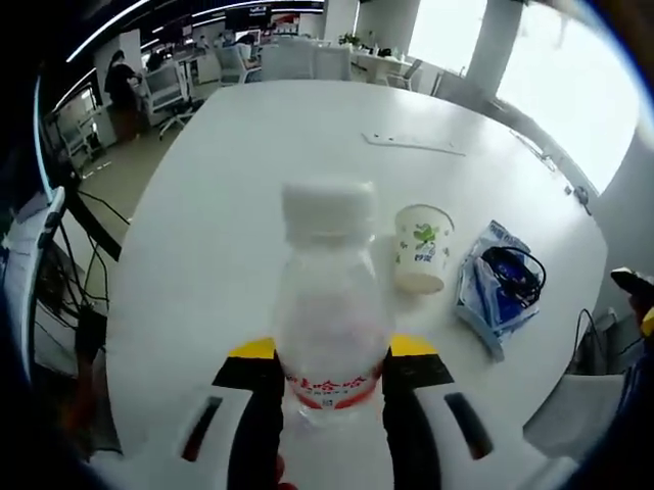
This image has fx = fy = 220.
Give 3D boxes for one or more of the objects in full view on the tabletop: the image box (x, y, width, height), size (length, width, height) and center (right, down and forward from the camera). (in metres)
1. white paper cup: [394, 204, 61, 90], [0.080, 0.066, 0.062], [0.100, 0.009, 0.221] m

